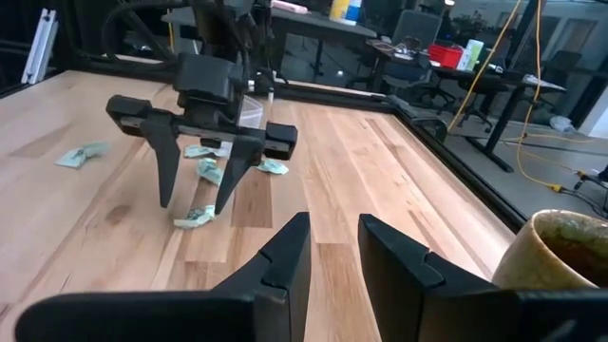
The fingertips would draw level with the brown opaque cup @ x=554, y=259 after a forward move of 54 mm.
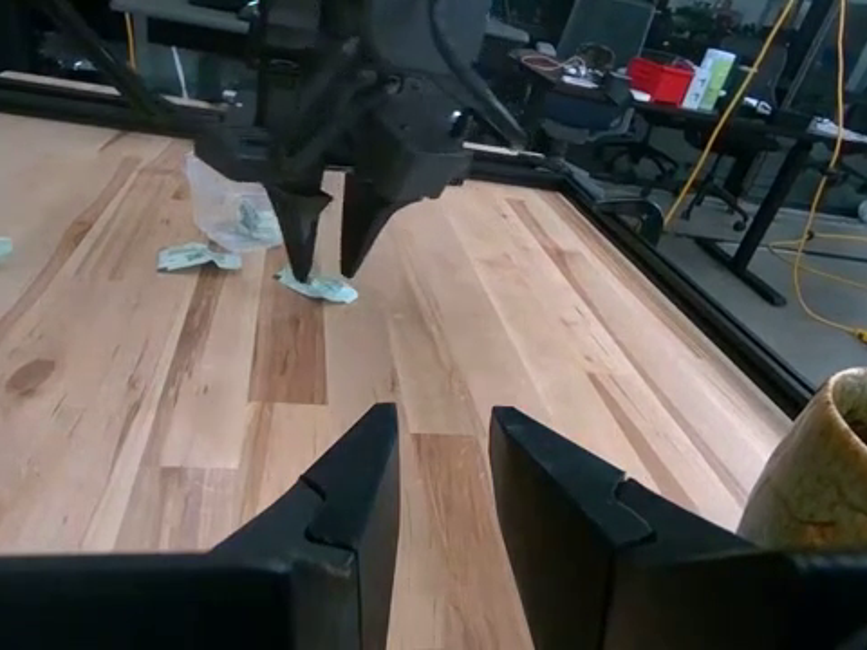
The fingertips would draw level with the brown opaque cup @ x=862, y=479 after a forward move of 55 mm.
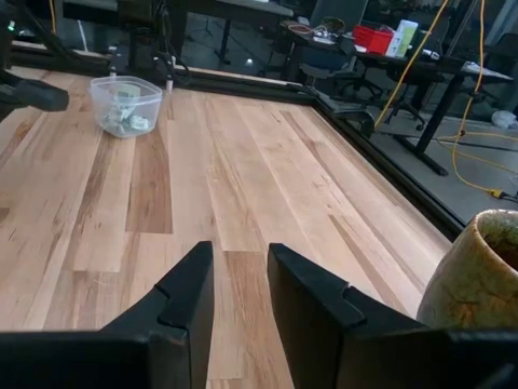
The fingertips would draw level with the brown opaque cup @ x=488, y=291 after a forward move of 56 mm.
